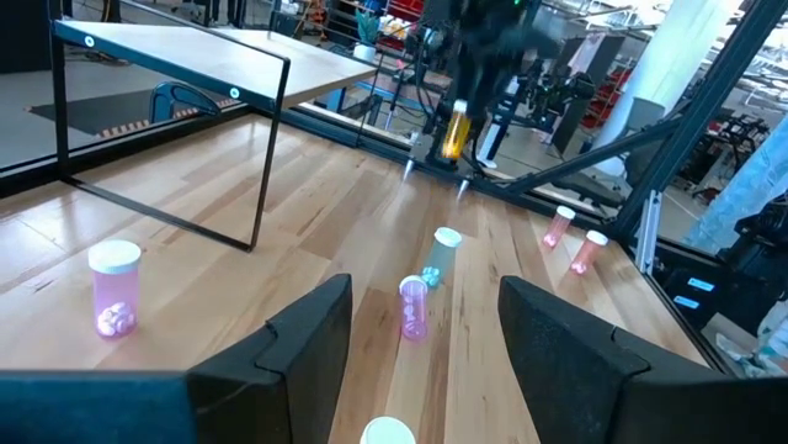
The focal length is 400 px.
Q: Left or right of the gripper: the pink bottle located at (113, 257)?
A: left
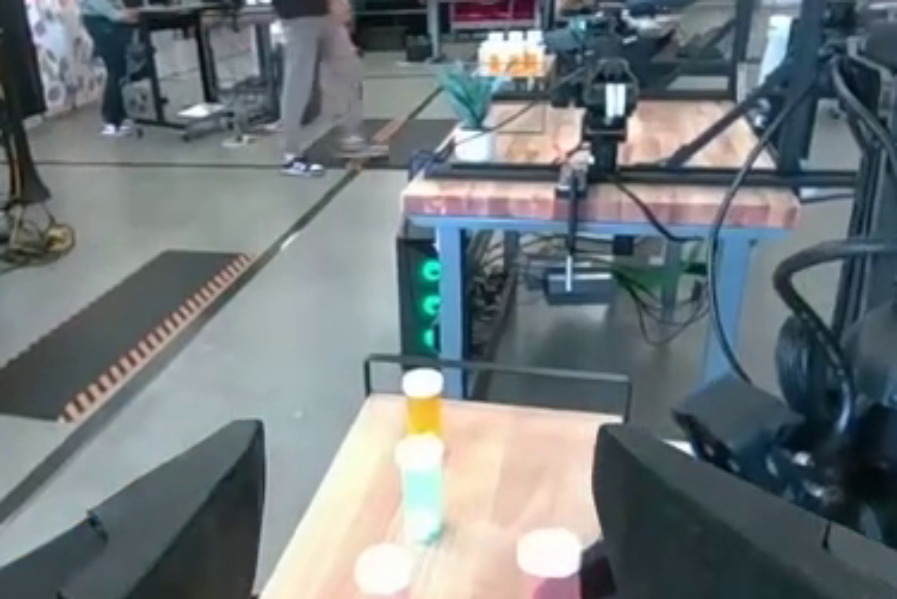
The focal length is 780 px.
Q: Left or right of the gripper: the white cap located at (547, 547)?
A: right
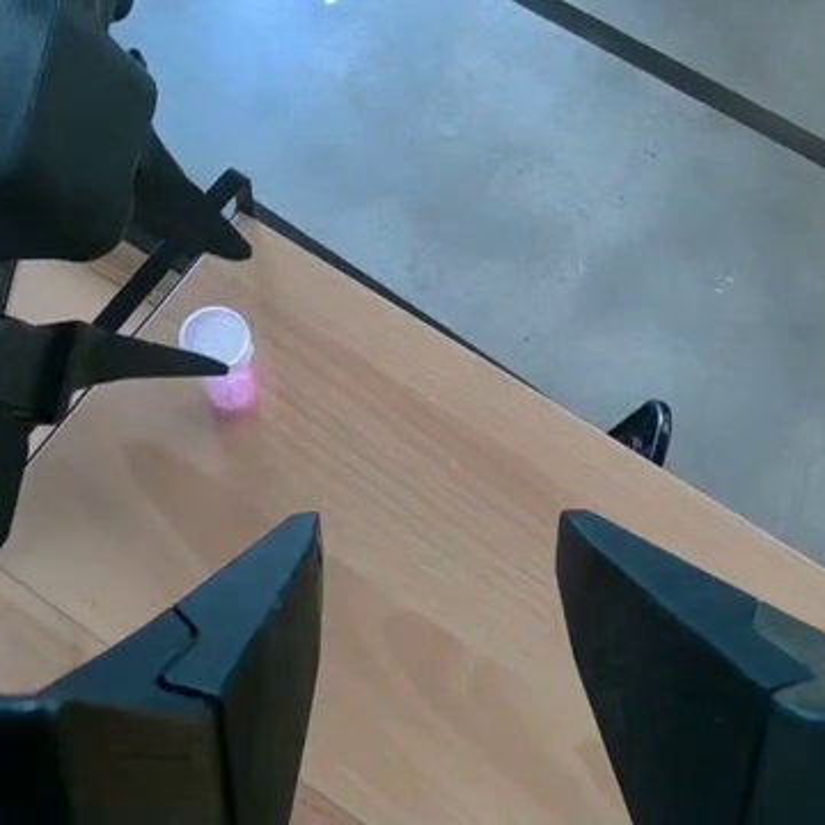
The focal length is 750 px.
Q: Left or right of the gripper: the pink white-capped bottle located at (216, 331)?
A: left
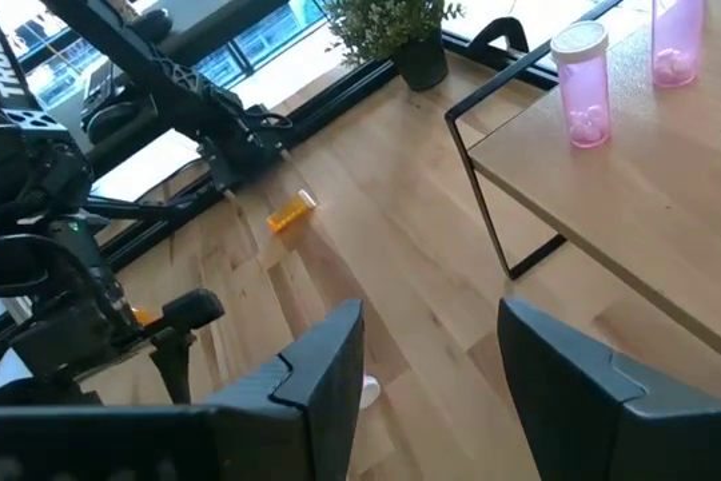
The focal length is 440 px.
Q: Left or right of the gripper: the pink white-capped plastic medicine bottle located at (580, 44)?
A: right
